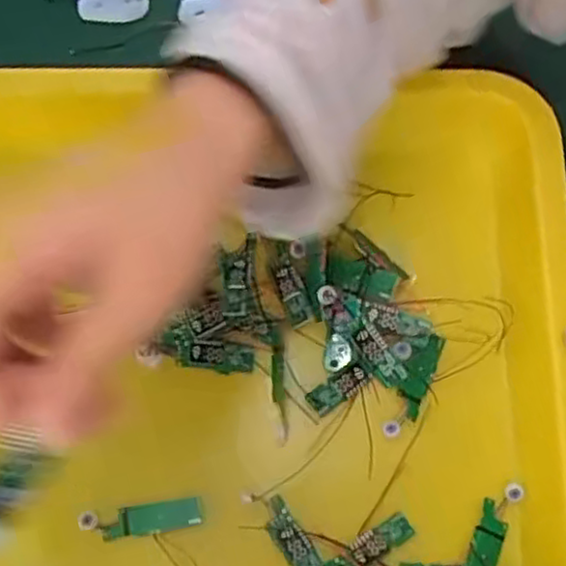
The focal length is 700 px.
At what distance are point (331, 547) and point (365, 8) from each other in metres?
0.205

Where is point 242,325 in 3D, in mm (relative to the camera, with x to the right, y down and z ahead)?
(-18, 21, 318)

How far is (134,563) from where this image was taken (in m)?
0.276

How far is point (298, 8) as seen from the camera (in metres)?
0.259

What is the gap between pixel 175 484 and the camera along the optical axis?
0.322 meters

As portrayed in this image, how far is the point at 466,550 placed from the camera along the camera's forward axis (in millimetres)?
277

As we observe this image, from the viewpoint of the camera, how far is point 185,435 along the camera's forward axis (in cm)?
33.0

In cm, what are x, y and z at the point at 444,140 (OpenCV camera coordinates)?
(7.6, -6.3, 34.3)

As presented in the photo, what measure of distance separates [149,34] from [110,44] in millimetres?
22

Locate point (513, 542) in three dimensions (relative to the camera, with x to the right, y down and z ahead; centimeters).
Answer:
(9.6, 10.8, 27.4)

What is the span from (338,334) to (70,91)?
16.6cm

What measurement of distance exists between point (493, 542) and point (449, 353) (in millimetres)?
83

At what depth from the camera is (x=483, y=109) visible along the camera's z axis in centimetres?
33.9

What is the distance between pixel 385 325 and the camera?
1.024 feet

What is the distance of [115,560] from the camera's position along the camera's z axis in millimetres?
277

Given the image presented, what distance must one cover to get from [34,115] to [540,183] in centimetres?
23.4

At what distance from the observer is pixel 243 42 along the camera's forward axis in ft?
0.790
